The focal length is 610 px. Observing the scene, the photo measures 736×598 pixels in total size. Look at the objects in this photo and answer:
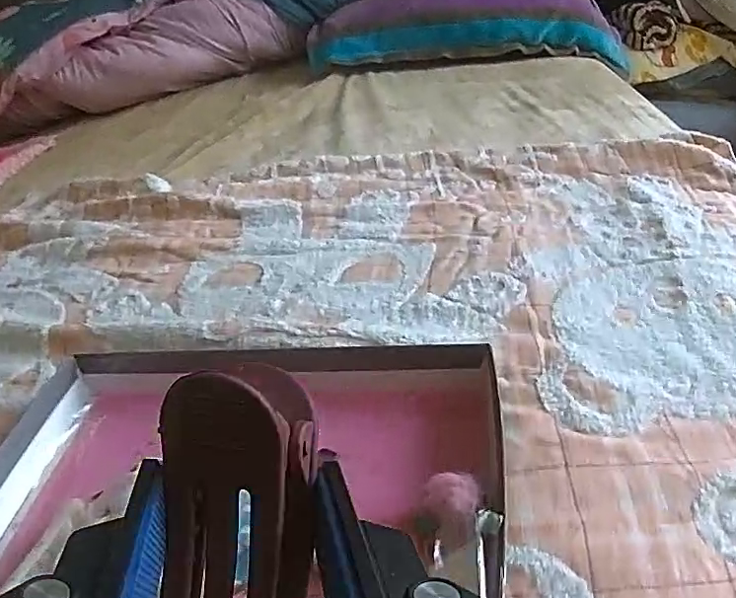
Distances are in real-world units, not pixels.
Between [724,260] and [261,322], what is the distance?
408mm

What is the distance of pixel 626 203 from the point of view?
574 mm

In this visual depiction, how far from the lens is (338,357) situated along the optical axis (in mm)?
388

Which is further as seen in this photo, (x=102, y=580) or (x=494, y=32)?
(x=494, y=32)

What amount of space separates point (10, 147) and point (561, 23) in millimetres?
1188

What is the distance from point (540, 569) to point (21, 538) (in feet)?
1.00

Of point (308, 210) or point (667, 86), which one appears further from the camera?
point (667, 86)

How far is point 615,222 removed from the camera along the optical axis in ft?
1.80

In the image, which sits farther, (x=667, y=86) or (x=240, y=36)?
(x=667, y=86)

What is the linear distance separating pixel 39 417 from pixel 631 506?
381 mm

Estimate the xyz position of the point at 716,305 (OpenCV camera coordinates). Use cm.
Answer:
(27.9, 0.1, 42.3)

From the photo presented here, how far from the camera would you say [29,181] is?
3.148ft

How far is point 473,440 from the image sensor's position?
1.138 ft

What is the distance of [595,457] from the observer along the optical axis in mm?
326

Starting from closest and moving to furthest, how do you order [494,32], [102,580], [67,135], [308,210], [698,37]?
[102,580]
[308,210]
[494,32]
[67,135]
[698,37]

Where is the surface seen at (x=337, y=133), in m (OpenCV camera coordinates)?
(-0.038, -0.238, 0.856)

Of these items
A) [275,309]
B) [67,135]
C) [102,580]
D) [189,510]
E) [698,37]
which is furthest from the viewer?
[698,37]

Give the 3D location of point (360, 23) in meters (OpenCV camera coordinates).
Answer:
(0.005, -0.539, 1.106)

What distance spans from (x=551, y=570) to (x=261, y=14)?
4.046ft

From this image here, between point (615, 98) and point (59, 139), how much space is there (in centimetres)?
110.1

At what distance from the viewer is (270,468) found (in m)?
0.12

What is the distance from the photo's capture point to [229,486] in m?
0.12

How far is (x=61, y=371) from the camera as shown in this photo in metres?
0.40
